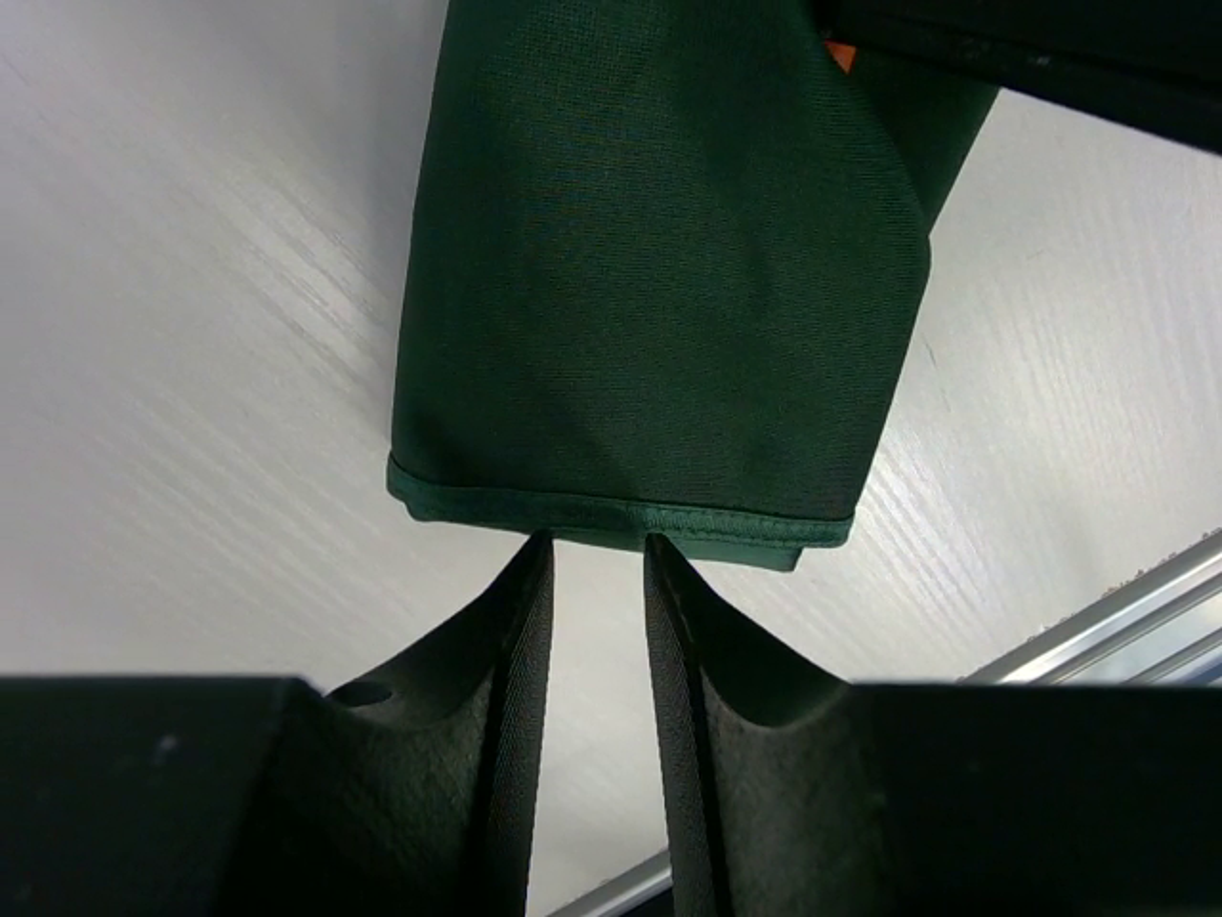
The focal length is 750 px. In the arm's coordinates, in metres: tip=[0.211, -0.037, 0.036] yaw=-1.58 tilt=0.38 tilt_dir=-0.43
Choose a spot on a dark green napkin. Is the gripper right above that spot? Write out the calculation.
Dark green napkin: pixel (669, 272)
Spot straight below the gripper: (592, 540)
Gap right in the image ≈ 0.013 m
Gap up in the image ≈ 0.055 m
Image right, in the arm's axes = (cos(yaw), sin(yaw)) = (cos(-1.58), sin(-1.58)) = (-0.009, -1.000)
Image up, in the arm's axes = (-sin(yaw), cos(yaw)) = (1.000, -0.009)
Move = gap right · image right + gap up · image up = 0.013 · (-0.009, -1.000) + 0.055 · (1.000, -0.009) = (0.055, -0.013) m
New position = tip + move = (0.211, -0.037) + (0.055, -0.013) = (0.266, -0.050) m
Length of the move = √(0.055² + (-0.013)²) = 0.057 m
Lined up (within 0.02 m)? 0.057 ≥ 0.02, so no
